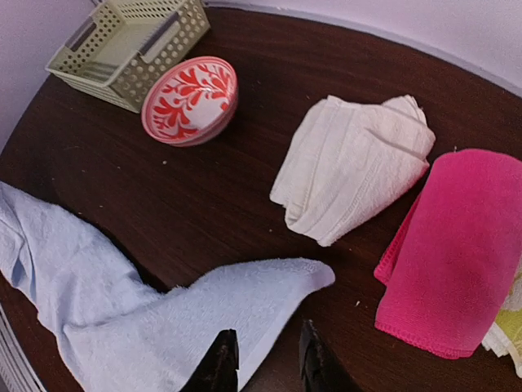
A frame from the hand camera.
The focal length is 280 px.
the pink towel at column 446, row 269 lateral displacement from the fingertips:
right 4.8 in
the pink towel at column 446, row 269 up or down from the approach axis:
down
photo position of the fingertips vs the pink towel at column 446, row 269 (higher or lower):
lower
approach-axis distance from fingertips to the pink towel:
2.4 in
